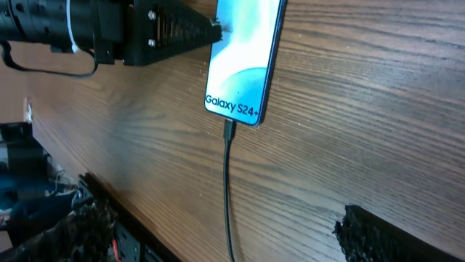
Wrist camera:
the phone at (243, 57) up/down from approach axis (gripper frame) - up by 40 mm
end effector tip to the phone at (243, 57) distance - 173 mm
